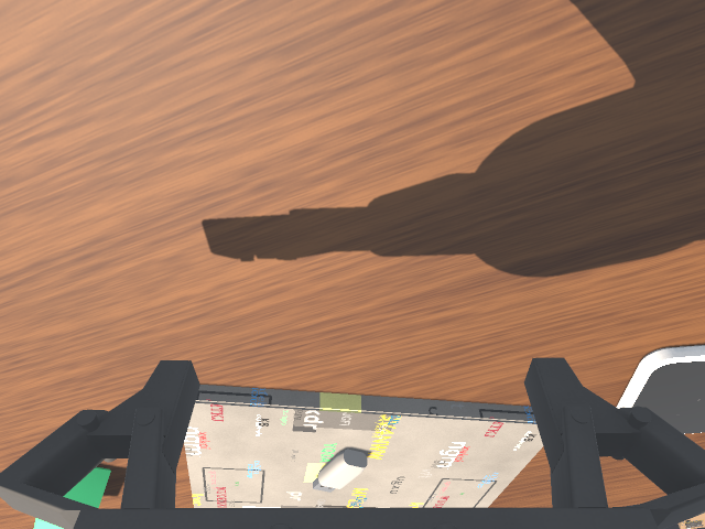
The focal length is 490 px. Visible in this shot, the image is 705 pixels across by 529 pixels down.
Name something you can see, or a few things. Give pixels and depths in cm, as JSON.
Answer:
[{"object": "book", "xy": [391, 432], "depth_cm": 25.6}, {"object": "USB stick", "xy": [340, 471], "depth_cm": 26.4}]

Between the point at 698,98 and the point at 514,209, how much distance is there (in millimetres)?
60

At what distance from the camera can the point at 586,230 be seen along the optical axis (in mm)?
177

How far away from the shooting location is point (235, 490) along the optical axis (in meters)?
0.303

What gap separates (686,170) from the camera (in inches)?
6.29

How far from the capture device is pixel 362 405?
245mm

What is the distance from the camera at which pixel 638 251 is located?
7.26 inches

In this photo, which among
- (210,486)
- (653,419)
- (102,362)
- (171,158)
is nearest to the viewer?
(653,419)

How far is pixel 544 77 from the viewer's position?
13.7 cm

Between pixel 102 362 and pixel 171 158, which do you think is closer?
pixel 171 158

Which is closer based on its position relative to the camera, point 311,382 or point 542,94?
point 542,94

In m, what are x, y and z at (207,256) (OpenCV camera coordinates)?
(-0.053, -0.003, 0.181)

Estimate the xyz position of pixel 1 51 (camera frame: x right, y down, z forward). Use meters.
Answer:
(-0.092, -0.056, 0.129)

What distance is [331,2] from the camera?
0.403 ft

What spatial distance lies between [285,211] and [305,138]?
0.029 m

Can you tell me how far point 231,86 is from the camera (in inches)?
5.40

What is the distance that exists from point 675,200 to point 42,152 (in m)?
0.206

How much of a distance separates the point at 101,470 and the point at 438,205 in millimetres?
264
